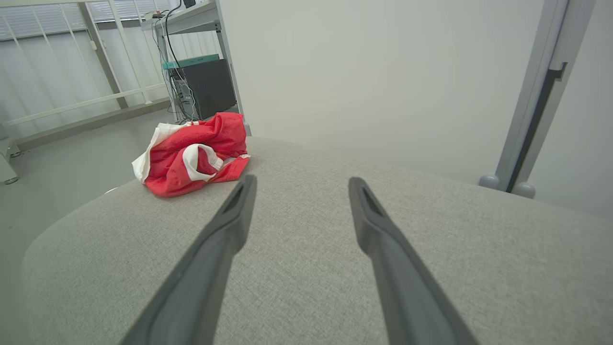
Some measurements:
**How far from the camera would you say point [200, 141] is (mm)?**
Around 391 mm.

**What distance is there between point [243, 230] and point [242, 194] (mm)?**
They're about 15 mm apart.

**Report the point-to-point distance between point [355, 255] and point [55, 42]. Give it in mm.**
Around 2157 mm, point to point.

**Tell me the distance from the viewpoint to point [242, 194]. Give it in mm.**
Approximately 91 mm.

